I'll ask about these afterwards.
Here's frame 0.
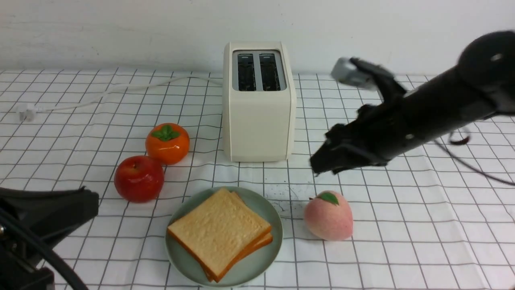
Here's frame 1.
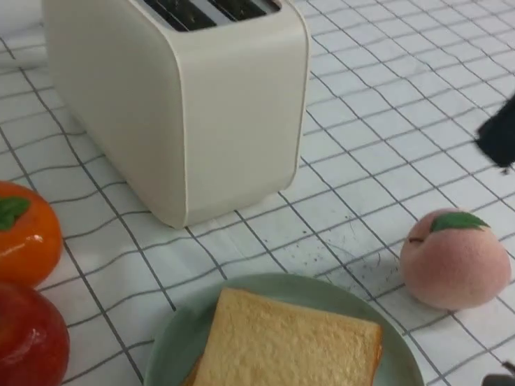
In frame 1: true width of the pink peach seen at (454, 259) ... 3 inches
